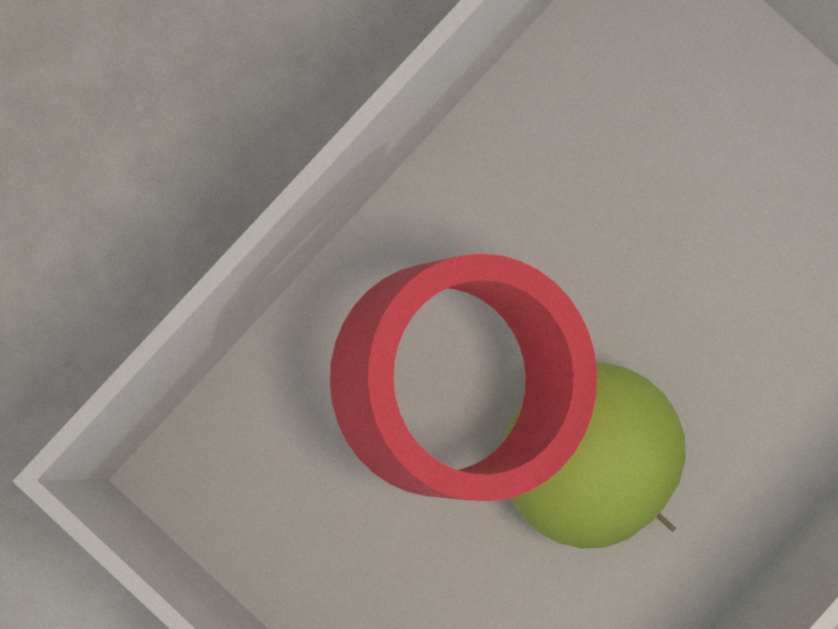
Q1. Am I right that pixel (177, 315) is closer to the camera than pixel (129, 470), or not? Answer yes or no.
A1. yes

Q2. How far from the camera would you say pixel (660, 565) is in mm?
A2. 893 mm

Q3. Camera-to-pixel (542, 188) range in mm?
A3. 907 mm

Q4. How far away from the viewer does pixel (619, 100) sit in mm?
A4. 911 mm

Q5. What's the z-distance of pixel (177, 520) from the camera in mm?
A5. 895 mm

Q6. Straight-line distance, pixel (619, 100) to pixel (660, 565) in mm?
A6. 214 mm

